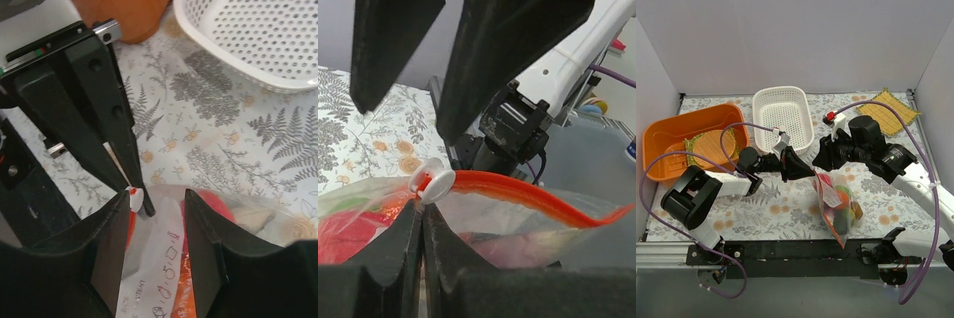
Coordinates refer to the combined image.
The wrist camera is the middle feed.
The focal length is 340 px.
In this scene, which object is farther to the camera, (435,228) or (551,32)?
(551,32)

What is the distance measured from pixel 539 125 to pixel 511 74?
309mm

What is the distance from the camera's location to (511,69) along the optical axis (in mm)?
125

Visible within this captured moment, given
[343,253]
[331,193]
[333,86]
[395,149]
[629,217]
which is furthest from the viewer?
[629,217]

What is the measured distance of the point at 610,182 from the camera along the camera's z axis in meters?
0.71

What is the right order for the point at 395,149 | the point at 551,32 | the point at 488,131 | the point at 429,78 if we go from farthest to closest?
the point at 429,78
the point at 395,149
the point at 488,131
the point at 551,32

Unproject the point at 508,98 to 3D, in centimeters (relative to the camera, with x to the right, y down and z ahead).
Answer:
(3.7, -7.4, 43.4)

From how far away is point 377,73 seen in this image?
119mm

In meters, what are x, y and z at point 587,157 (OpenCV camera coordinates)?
(0.226, -0.002, 0.748)

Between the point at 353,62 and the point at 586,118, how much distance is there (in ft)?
2.87

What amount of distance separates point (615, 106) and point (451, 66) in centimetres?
247.1

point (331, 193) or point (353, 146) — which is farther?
point (353, 146)

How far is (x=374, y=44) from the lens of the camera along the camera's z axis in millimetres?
113

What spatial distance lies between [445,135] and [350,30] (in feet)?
1.89

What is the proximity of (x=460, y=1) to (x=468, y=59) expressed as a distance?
23.26 inches

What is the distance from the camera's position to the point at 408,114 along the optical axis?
57.9 cm

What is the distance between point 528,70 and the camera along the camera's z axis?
42.5 cm

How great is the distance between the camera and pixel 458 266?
0.08 m

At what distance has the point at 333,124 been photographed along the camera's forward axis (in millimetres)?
474

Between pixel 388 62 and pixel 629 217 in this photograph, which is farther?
pixel 629 217

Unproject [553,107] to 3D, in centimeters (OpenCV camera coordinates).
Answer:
(8.8, -6.1, 42.3)

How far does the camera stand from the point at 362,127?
49.5 cm
